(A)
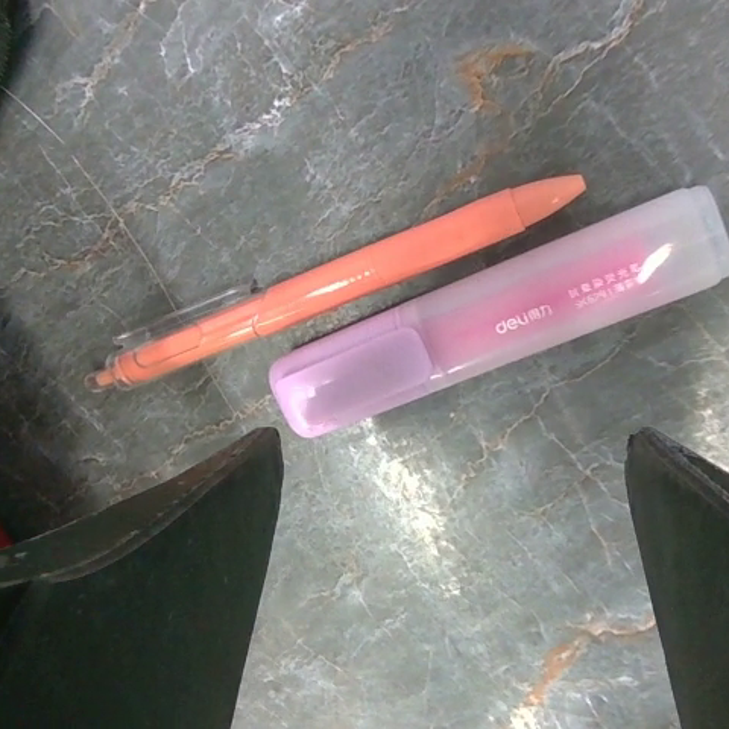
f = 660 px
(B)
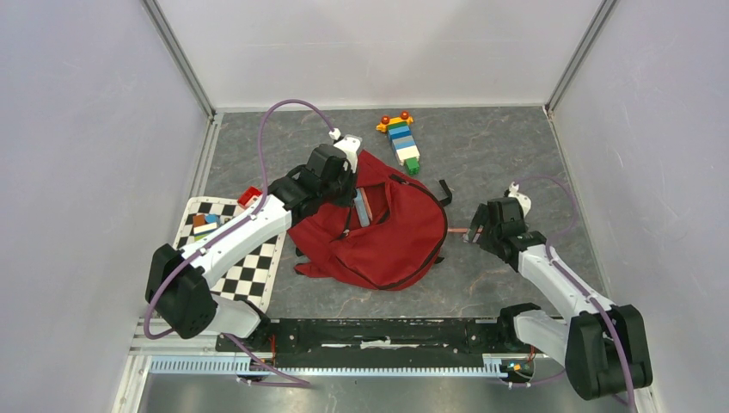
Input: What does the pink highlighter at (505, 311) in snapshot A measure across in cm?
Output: 2.3 centimetres
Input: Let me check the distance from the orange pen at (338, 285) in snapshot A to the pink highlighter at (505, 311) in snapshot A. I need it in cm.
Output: 4.5 centimetres
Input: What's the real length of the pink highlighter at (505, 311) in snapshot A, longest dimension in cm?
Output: 11.6 centimetres
